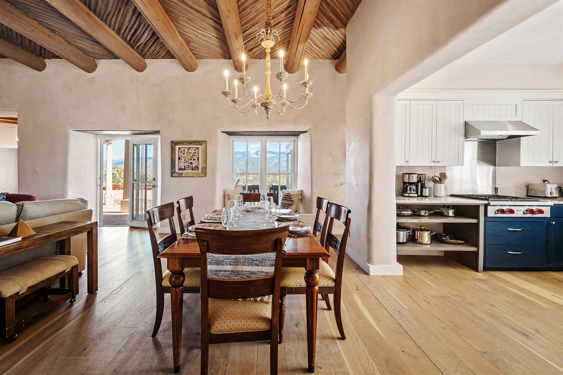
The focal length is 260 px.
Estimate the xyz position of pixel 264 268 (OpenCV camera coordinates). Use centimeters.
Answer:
(-9, 45, 146)

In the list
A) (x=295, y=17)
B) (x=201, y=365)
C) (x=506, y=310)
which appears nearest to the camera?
(x=201, y=365)

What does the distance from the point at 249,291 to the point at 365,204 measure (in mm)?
2248

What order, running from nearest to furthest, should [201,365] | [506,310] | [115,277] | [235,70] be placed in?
[201,365], [506,310], [115,277], [235,70]

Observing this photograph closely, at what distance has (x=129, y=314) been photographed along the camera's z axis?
6.95 ft

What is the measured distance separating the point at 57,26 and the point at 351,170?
4.66 meters

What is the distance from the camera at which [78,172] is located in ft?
16.8

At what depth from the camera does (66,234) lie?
2.22 meters

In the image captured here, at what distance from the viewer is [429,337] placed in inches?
72.2

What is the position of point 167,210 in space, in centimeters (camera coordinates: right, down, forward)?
(-88, 18, 201)

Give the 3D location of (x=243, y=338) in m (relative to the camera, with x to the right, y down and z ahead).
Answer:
(-0.19, 0.76, 1.32)

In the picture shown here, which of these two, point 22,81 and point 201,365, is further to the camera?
point 22,81

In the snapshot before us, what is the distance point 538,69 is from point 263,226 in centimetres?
440

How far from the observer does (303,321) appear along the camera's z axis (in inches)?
80.5

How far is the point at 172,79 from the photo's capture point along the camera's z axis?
15.9 feet

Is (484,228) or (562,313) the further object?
(484,228)

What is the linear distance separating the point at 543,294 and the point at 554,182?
203cm

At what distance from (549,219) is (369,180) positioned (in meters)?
2.14

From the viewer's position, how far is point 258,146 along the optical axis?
534 centimetres

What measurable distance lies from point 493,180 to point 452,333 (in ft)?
9.36

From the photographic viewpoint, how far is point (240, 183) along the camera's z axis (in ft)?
17.6

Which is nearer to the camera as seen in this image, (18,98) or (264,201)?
(264,201)

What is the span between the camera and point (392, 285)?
2.73 m
